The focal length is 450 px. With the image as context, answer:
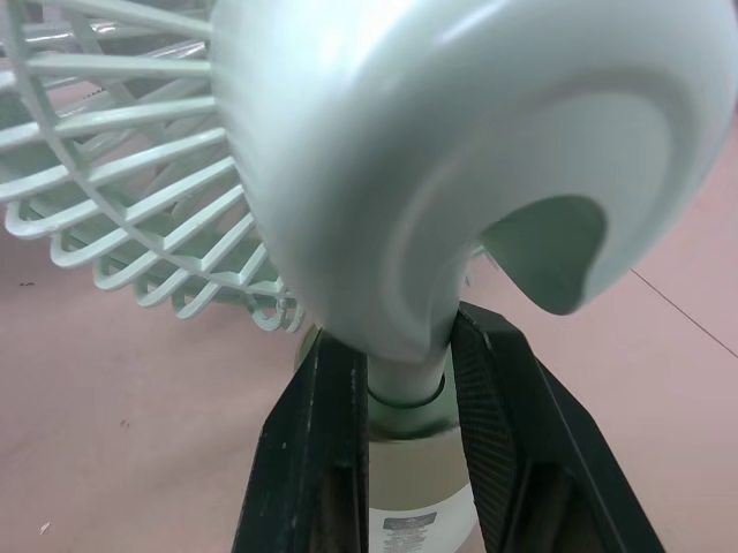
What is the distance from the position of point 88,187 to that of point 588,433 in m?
0.080

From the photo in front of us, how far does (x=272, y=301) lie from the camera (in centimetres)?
9.0

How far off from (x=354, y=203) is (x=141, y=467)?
18.1cm

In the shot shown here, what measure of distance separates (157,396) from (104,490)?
4.2 cm

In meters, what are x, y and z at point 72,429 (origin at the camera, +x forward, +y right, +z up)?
(0.197, -0.131, -0.066)

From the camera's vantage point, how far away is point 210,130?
68mm

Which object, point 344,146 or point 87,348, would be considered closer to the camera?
point 344,146

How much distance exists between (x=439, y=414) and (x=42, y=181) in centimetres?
8.3

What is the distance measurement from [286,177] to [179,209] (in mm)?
25

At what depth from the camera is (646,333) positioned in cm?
23.7

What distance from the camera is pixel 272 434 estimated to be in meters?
0.065

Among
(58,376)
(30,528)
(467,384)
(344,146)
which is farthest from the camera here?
(58,376)

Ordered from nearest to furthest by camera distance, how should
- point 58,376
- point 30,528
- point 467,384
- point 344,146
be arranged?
point 344,146 → point 467,384 → point 30,528 → point 58,376

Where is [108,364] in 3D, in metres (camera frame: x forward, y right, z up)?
(0.217, -0.126, -0.042)

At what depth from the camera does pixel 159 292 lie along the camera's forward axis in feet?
0.245

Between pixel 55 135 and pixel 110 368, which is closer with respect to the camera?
pixel 55 135

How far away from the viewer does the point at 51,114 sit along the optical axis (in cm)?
6.0

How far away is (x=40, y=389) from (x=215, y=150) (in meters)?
0.202

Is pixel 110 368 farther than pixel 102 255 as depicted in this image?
Yes

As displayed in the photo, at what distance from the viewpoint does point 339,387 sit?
0.066 meters

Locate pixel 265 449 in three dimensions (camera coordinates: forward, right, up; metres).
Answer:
(0.063, -0.015, -0.024)

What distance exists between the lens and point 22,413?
202 millimetres

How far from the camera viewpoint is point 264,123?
5.9 centimetres
